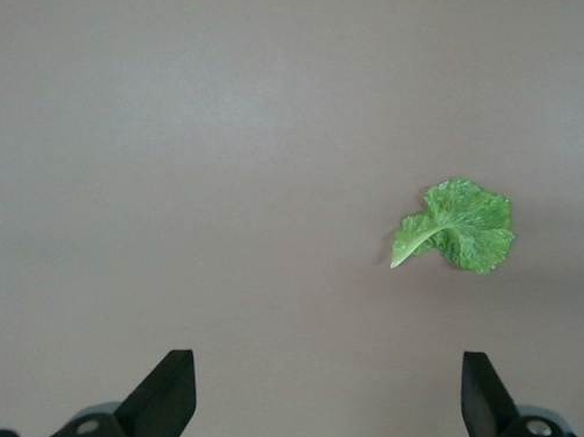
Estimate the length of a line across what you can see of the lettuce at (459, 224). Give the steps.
Physical span ≈ 14.6 cm
Opposite edges: (401, 221), (511, 228)
Apparent span = √((511 − 401)² + (228 − 221)²) = 110 px
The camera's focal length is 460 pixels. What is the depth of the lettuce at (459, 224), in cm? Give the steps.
Distance from the camera = focal length × physical span / apparent span = 460 × 14.6 / 110 = 61.1 cm
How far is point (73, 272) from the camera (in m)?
0.630
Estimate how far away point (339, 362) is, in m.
0.637
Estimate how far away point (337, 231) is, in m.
0.616
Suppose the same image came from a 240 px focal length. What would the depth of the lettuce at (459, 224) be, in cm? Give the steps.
Distance from the camera = focal length × physical span / apparent span = 240 × 14.6 / 110 = 31.9 cm
